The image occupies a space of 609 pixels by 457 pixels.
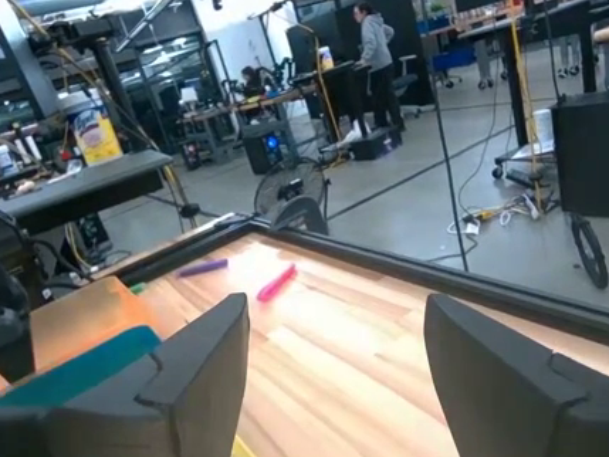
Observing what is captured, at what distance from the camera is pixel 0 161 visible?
3.386m

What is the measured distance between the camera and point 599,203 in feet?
6.805

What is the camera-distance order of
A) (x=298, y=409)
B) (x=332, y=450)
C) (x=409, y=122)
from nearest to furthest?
1. (x=332, y=450)
2. (x=298, y=409)
3. (x=409, y=122)

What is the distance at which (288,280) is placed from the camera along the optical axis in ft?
1.958

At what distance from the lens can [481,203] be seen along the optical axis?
2.657m

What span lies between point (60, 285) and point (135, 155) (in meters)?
0.603

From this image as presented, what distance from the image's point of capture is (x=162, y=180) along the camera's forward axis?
1019mm

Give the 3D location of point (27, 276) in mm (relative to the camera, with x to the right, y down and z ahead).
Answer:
(-404, 70, 658)

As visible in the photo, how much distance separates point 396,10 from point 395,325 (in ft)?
14.275

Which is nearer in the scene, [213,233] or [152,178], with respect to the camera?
[213,233]

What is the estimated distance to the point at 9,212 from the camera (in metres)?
0.917

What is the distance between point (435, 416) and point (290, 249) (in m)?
0.407

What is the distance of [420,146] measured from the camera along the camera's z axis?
4.363 meters

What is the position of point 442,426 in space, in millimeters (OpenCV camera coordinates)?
(93, 135, 310)

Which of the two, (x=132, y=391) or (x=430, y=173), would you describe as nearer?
(x=132, y=391)

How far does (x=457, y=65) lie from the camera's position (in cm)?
501.8

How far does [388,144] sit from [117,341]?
440.3 cm

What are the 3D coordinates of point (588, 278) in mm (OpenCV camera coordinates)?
(1051, 187, 1701)

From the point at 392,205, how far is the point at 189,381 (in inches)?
124.48

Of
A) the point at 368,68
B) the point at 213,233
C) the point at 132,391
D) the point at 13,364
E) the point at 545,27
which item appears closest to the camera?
the point at 132,391

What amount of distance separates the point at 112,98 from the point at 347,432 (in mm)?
1280

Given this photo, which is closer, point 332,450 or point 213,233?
point 332,450

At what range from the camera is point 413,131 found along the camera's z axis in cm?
506.5
